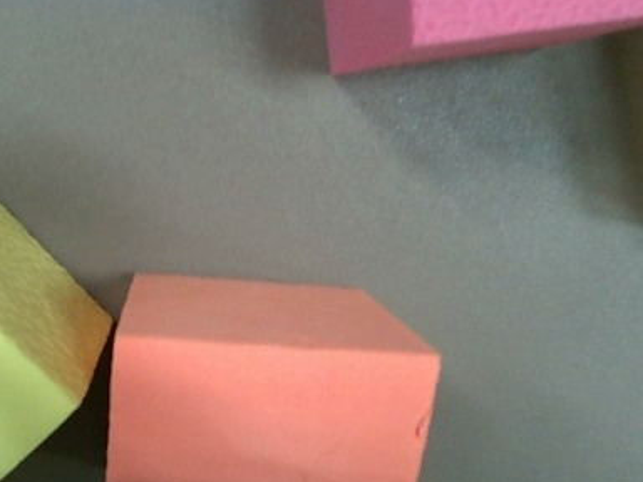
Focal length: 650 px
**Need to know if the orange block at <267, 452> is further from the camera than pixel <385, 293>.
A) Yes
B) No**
B) No

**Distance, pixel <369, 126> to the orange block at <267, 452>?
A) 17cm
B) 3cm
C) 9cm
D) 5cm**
C) 9cm

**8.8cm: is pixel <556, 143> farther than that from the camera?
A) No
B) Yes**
B) Yes

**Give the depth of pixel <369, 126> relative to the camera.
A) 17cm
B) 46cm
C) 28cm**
A) 17cm

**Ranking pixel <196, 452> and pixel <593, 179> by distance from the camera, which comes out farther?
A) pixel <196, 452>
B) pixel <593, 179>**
B) pixel <593, 179>

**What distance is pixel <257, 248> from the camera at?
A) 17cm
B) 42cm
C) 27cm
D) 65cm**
A) 17cm

